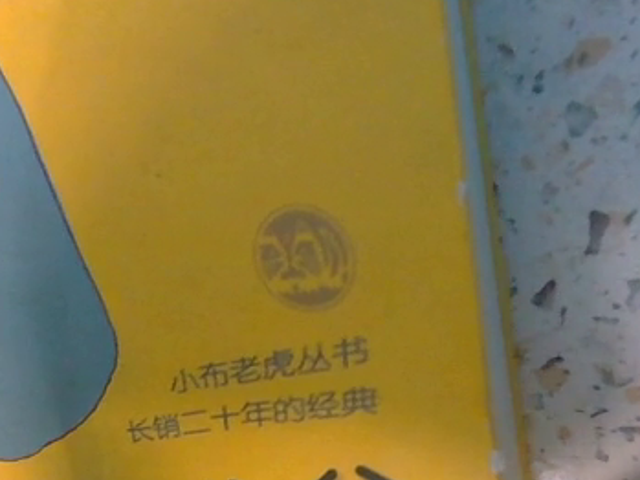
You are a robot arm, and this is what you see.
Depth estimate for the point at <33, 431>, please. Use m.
The point at <33, 431> sits about 0.088 m away.

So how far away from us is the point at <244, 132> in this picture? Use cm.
7.2 cm from the camera.

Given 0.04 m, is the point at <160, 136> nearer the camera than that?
No.

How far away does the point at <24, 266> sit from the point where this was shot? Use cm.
8.2 cm.

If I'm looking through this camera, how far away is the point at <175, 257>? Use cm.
Roughly 7.7 cm.

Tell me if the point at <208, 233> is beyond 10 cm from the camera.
No.

